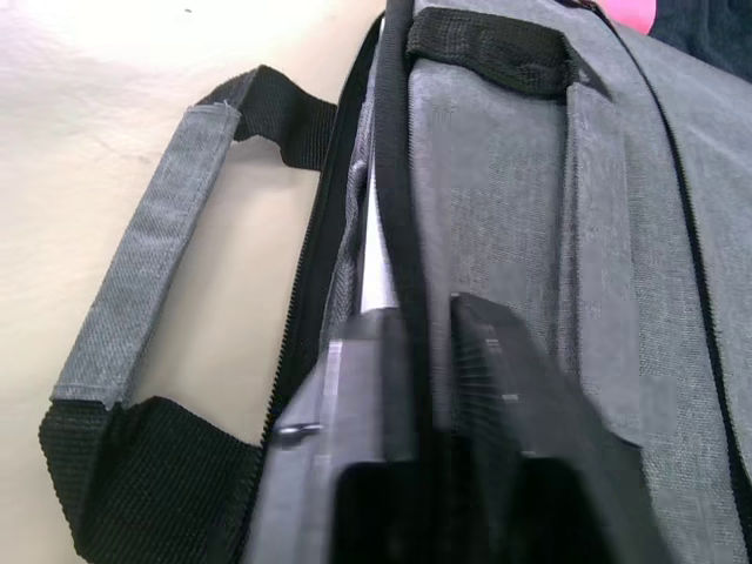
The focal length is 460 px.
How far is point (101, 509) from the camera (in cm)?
8.8
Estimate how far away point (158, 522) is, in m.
0.089
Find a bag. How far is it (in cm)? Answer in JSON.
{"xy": [546, 169], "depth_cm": 12.7}
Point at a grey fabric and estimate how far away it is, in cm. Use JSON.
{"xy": [100, 367], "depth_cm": 9.6}
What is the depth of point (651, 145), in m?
0.145
